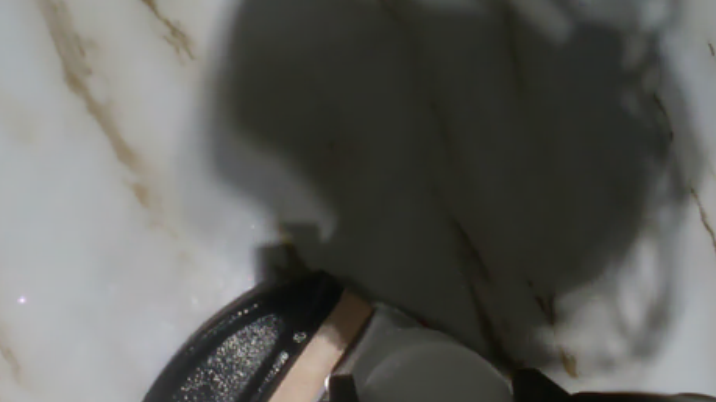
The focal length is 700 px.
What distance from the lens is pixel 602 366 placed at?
32.5 centimetres

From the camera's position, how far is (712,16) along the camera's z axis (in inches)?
13.09

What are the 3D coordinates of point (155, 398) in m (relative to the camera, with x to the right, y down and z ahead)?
(-0.087, 0.085, 0.298)

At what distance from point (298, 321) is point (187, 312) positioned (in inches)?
2.12

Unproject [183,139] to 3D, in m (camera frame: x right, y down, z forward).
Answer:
(-0.079, -0.028, 0.316)

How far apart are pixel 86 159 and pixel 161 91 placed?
0.046 metres

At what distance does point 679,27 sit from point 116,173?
0.860 feet

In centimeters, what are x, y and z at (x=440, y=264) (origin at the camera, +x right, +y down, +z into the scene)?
(3.7, 2.9, 32.2)

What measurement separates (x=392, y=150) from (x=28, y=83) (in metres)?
0.166

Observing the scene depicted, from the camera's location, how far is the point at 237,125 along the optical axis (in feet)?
1.043

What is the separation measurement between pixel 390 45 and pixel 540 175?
0.090 meters

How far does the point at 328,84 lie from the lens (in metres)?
0.321

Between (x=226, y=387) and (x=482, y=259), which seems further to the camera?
(x=482, y=259)

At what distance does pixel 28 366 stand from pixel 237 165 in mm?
131

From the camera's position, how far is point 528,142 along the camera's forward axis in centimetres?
32.6

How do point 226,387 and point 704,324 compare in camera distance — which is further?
point 704,324

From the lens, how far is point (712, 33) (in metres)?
0.332

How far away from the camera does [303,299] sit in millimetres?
299

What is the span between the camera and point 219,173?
1.039ft

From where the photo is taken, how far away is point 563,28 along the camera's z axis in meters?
0.328
